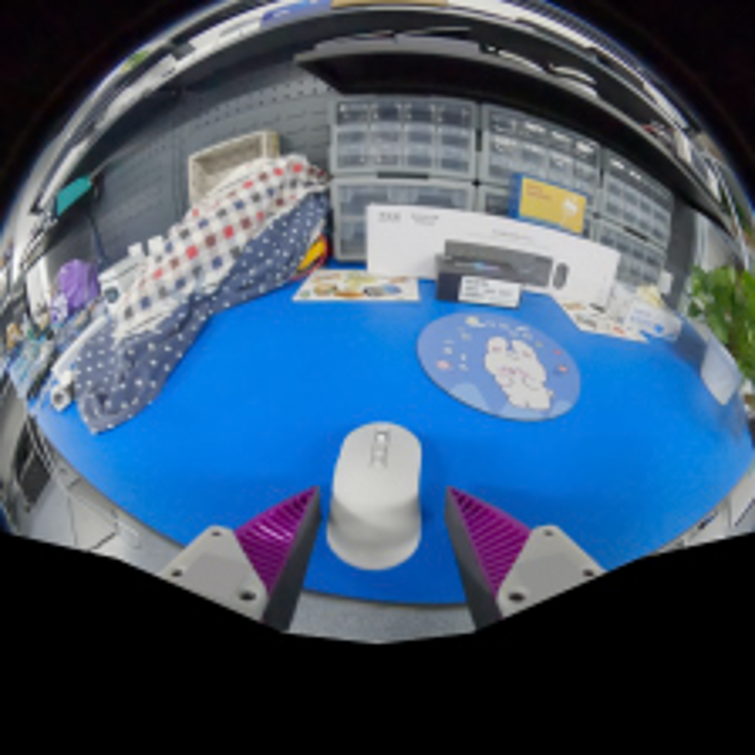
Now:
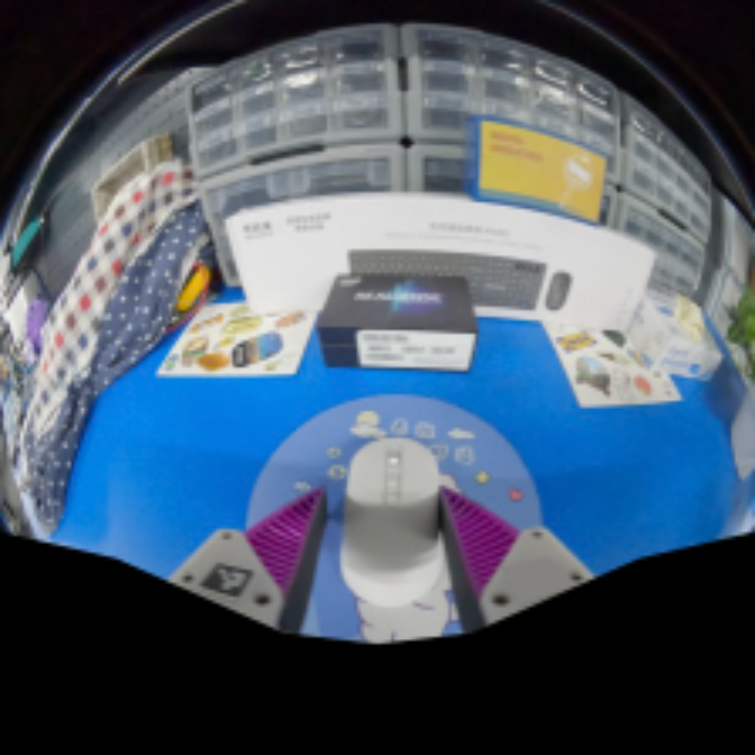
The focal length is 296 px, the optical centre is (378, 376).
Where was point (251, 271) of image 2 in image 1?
[377, 244]
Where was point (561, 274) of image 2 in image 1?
[562, 265]
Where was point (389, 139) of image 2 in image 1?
[467, 180]
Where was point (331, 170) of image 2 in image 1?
[432, 192]
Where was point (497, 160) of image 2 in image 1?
[529, 199]
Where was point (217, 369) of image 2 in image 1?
[354, 297]
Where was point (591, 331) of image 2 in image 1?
[582, 303]
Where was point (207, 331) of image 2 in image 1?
[329, 282]
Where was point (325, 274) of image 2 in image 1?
[428, 253]
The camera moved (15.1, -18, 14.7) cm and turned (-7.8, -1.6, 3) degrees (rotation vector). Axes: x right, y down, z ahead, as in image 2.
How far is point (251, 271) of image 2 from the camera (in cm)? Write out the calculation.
In image 1: (377, 244)
Lens distortion: too large to triangulate
Depth by eye ≈ 31.7 cm
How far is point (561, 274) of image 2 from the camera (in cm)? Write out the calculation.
In image 1: (562, 265)
Lens distortion: too large to triangulate
Depth by eye ≈ 27.4 cm
